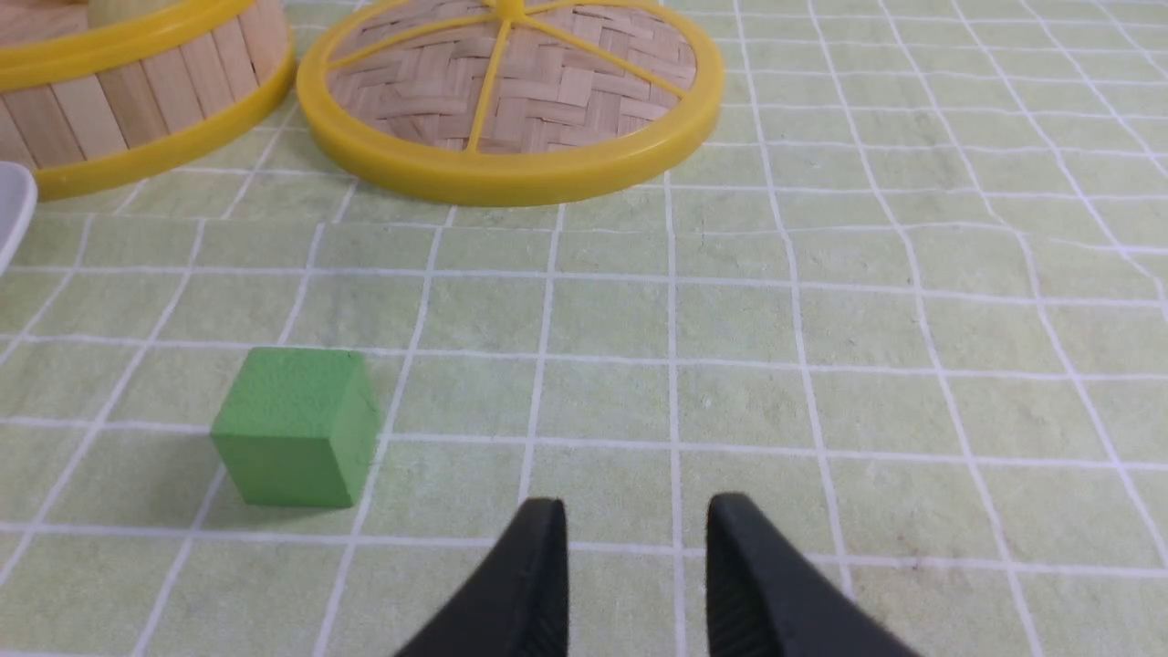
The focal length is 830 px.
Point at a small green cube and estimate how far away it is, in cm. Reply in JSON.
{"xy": [297, 422], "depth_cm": 23.4}
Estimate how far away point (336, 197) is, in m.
0.379
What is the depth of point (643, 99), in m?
0.405
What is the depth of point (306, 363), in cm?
25.1
